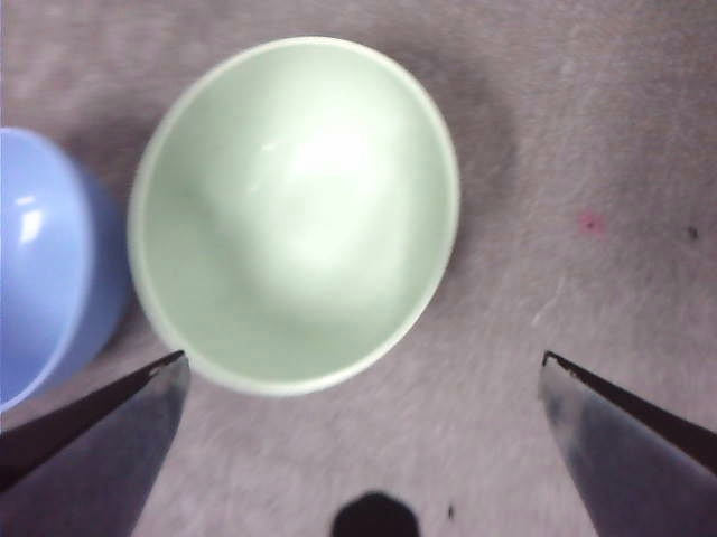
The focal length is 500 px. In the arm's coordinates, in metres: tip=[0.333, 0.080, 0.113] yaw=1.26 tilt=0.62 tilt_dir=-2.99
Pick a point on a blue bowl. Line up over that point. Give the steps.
Blue bowl: at (65, 271)
Spot straight below the gripper: (431, 361)
Error right in the picture: about -0.210 m
Error up in the picture: about 0.049 m
Picture right, in the arm's axes = (cos(yaw), sin(yaw)) = (cos(1.26), sin(1.26)) = (0.306, 0.952)
Picture up, in the arm's axes = (-sin(yaw), cos(yaw)) = (-0.952, 0.306)
Move = error right * picture right + error up * picture up = -0.210 * (0.306, 0.952) + 0.049 * (-0.952, 0.306) = (-0.111, -0.185) m
Target = tip + move = (0.333, 0.080) + (-0.111, -0.185) = (0.222, -0.105) m
Length of the move = sqrt((-0.111)^2 + (-0.185)^2) = 0.216 m
Already lined up (within 0.02 m)? 0.216 >= 0.02, so no
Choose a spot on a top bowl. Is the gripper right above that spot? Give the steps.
Top bowl: at (295, 204)
Spot straight below the gripper: (431, 361)
Error right in the picture: about -0.064 m
Error up in the picture: about 0.076 m
Picture right, in the arm's axes = (cos(yaw), sin(yaw)) = (cos(1.26), sin(1.26)) = (0.306, 0.952)
Picture up, in the arm's axes = (-sin(yaw), cos(yaw)) = (-0.952, 0.306)
Move = error right * picture right + error up * picture up = -0.064 * (0.306, 0.952) + 0.076 * (-0.952, 0.306) = (-0.092, -0.038) m
Target = tip + move = (0.333, 0.080) + (-0.092, -0.038) = (0.241, 0.042) m
Length of the move = sqrt((-0.092)^2 + (-0.038)^2) = 0.100 m
Lined up (within 0.02 m)? 0.100 >= 0.02, so no
